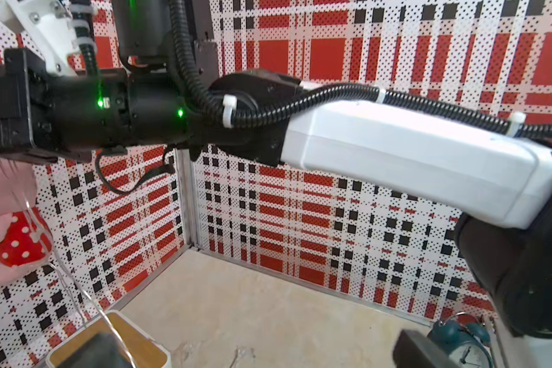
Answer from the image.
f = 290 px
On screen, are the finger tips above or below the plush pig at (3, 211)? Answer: The finger tips appear below the plush pig at (3, 211) in the frame.
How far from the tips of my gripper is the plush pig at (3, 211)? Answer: It's 432 millimeters.
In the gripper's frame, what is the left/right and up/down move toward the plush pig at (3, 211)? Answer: Go 324 millimeters left and 117 millimeters down.
